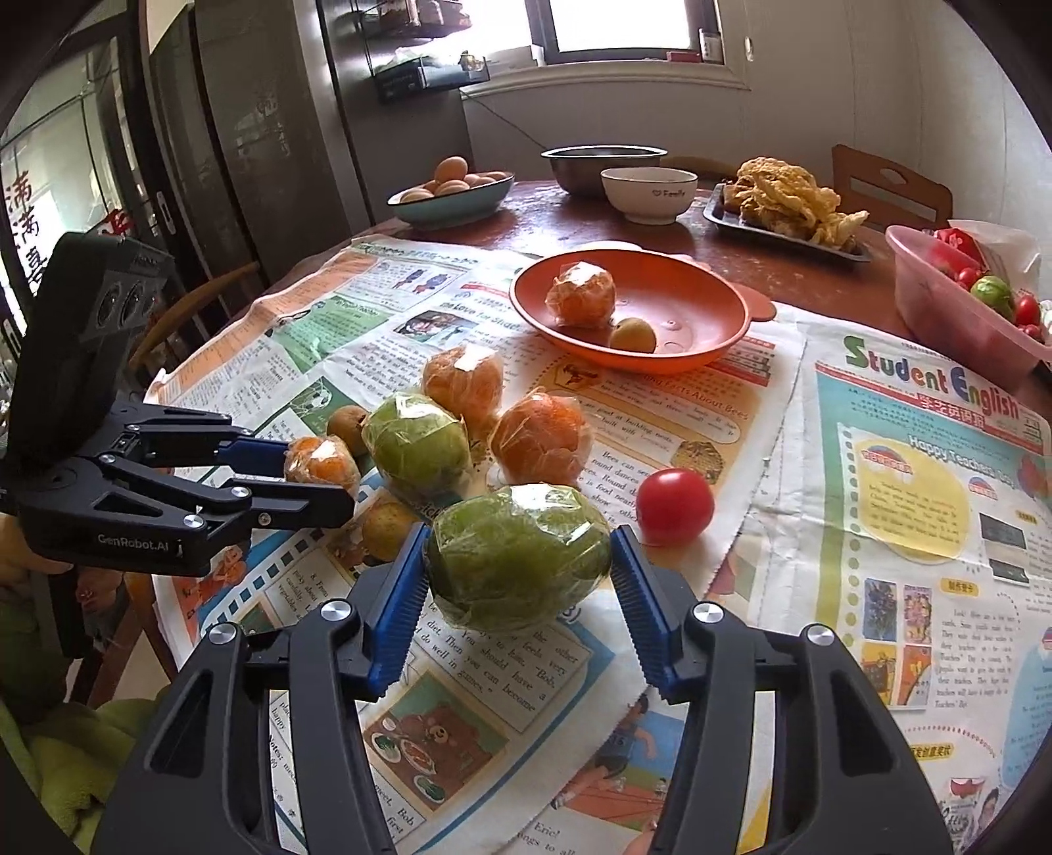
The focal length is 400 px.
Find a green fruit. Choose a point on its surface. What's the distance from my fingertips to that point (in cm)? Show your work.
Where the fingertips would meet: pixel (524, 545), depth ≈ 12.9 cm
Green fruit: pixel (513, 556), depth ≈ 9.6 cm
Ahead = object depth − fingertip depth = 9.6 − 12.9 = -3.3 cm
Right of the fingertips ≈ -0.3 cm
Down from the fingertips ≈ -0.7 cm
Distance = √(ahead² + right² + down²) = √((-3.3)² + (-0.3)² + (-0.7)²) = 3.4 cm
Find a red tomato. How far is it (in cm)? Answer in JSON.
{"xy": [674, 500], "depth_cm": 13.0}
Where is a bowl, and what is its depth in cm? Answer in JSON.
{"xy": [648, 194], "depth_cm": 35.9}
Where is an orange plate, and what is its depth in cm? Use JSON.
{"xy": [695, 313], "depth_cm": 23.8}
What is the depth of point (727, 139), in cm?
84.3
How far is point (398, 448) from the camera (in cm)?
15.0
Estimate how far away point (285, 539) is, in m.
0.166
